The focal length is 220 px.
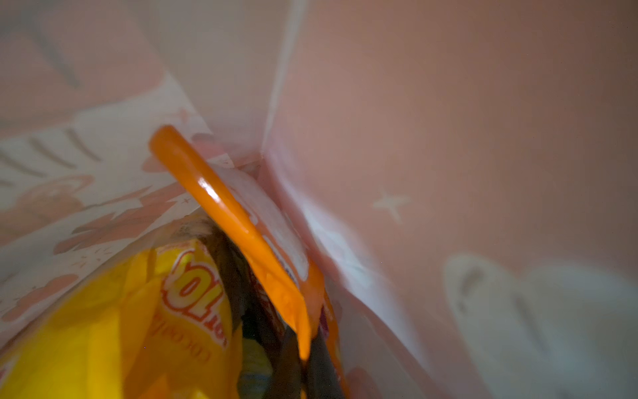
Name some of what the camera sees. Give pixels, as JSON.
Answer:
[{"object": "orange snack packet", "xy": [221, 203]}]

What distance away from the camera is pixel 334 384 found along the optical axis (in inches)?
2.33

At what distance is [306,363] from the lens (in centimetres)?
7.0

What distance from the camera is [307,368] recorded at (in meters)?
0.068

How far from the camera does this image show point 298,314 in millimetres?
79
